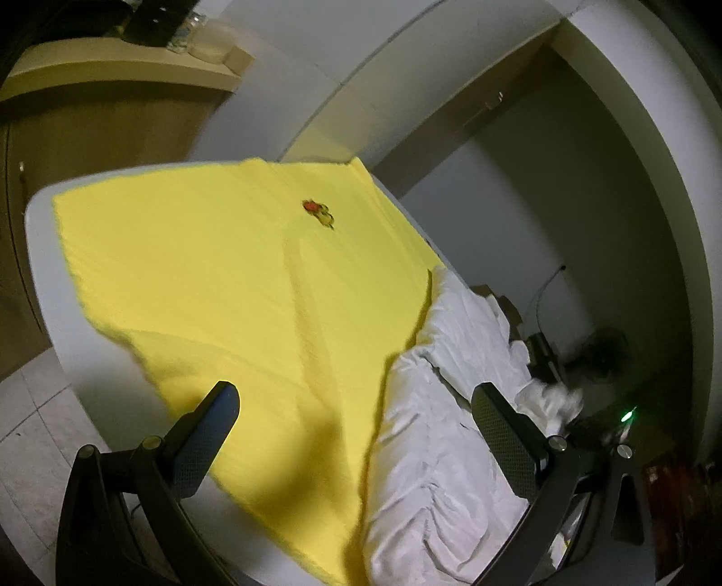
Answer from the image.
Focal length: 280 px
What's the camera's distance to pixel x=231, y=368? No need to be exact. The depth is 21 centimetres.
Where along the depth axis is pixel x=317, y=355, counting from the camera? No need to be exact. Maybe 29 centimetres.
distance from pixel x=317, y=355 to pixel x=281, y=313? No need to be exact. Approximately 6 centimetres.
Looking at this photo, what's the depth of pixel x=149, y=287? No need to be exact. Maybe 19 centimetres.
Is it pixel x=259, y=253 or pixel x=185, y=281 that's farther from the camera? Pixel x=259, y=253 is further away.
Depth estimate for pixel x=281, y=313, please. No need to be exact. It's 28 centimetres away.
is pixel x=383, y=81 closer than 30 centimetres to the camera no
